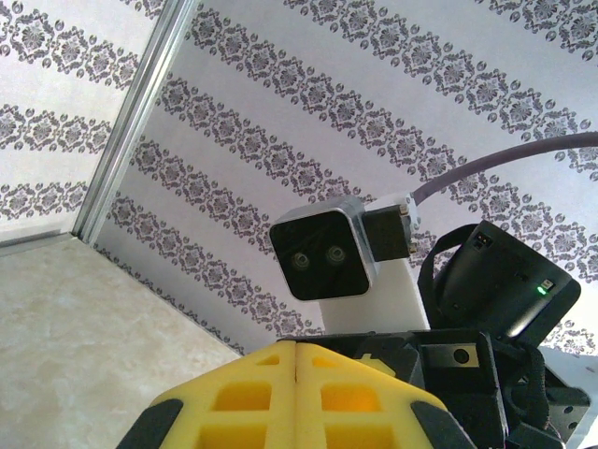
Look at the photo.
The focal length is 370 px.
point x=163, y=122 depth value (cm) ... 72
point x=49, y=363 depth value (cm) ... 47
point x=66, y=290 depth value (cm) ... 60
